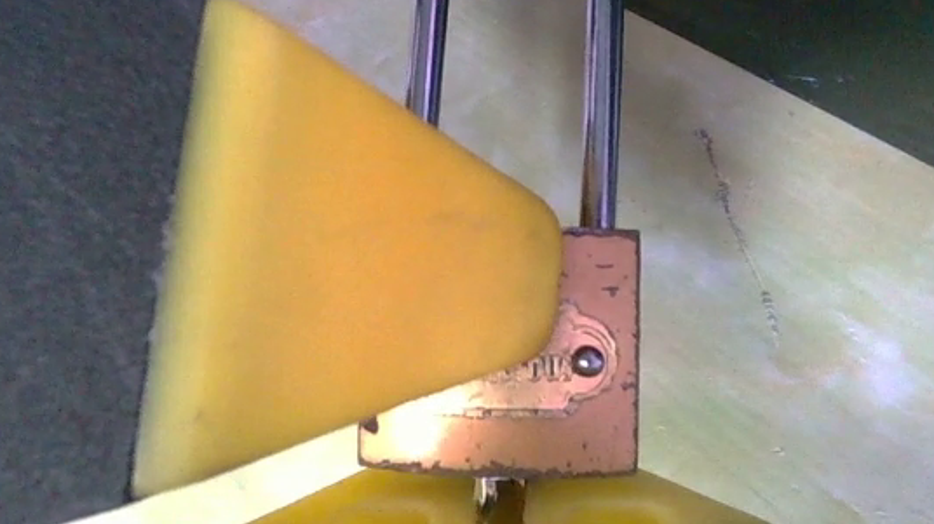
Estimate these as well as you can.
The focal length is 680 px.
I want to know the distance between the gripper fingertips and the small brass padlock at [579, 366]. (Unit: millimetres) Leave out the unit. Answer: 32
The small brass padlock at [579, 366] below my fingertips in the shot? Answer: no
